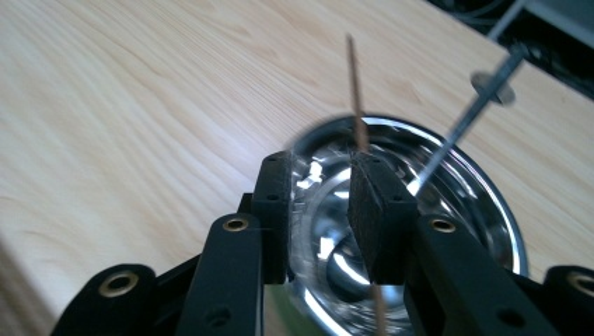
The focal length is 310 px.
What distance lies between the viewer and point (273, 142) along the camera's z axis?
229 millimetres

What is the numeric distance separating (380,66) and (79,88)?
25.9 cm

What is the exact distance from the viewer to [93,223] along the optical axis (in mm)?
175

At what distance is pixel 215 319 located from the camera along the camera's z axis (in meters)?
0.048

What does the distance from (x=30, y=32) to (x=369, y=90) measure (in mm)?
285

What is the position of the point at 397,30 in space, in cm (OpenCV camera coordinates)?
(11.3, -15.5, 34.2)

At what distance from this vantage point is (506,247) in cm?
16.0

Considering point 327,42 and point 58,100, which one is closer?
point 58,100

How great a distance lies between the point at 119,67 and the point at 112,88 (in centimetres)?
2.3

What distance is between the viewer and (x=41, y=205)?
0.175 meters

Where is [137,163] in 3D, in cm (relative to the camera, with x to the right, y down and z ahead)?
(-10.4, -0.3, 20.0)

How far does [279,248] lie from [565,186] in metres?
0.298

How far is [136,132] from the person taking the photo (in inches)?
8.34

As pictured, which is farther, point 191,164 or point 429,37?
point 429,37

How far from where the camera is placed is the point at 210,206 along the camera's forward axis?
0.633 ft

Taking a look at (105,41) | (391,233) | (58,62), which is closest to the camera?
(391,233)

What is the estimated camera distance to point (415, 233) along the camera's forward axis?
2.75 inches
